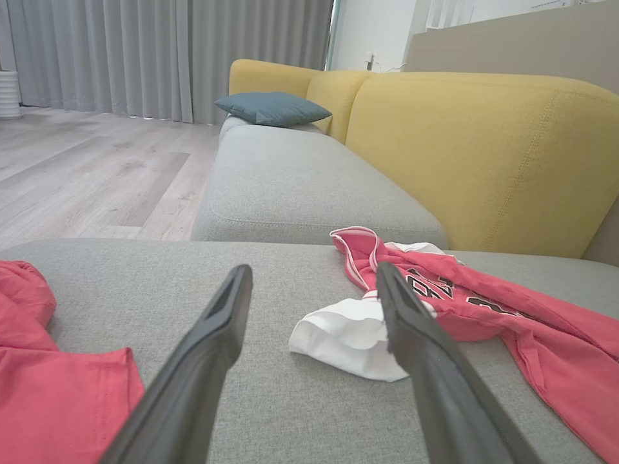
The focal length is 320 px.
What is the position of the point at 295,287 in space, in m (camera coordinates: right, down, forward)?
(-0.015, 0.061, 0.344)

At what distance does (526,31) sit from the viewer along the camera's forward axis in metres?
0.96

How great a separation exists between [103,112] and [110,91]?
233 millimetres

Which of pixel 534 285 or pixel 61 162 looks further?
pixel 61 162

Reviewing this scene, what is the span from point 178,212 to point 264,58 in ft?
8.67

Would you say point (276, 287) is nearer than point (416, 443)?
No

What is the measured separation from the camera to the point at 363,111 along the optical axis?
1412mm

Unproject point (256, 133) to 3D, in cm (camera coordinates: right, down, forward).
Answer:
(-21.1, -39.4, 127.4)

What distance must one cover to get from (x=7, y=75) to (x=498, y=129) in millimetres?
3404

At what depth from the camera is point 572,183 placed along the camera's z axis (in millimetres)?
613

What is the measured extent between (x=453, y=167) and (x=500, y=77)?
22.8 centimetres

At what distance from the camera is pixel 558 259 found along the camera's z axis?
1.870 ft

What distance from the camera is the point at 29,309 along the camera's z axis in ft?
0.75

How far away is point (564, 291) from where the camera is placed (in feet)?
1.38

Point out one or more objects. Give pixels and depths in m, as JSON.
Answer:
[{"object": "blue pillow", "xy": [272, 107], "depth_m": 1.612}, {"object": "wood floor", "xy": [60, 174], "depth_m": 1.577}, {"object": "yellow backrest", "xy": [479, 155], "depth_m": 0.693}]

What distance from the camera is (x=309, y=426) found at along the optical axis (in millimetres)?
205

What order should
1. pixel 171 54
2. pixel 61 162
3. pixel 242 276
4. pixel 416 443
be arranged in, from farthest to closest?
pixel 171 54, pixel 61 162, pixel 416 443, pixel 242 276

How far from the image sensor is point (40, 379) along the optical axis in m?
0.19
